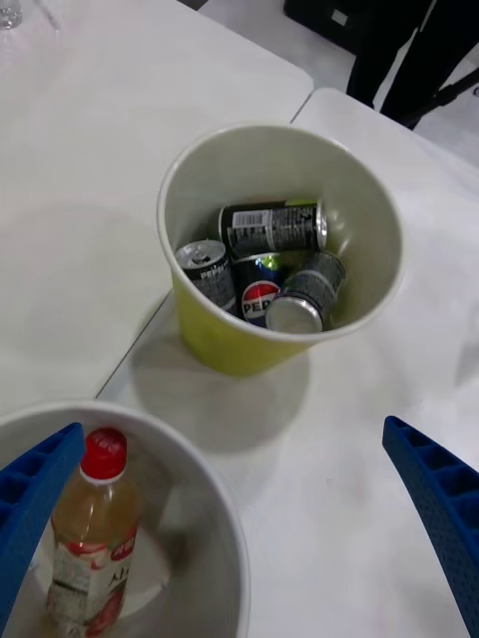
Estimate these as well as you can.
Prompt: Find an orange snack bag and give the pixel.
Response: orange snack bag not visible

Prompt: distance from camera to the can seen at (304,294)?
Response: 345mm

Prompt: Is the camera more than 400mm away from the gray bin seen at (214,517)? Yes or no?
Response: no

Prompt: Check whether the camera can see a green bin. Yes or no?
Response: yes

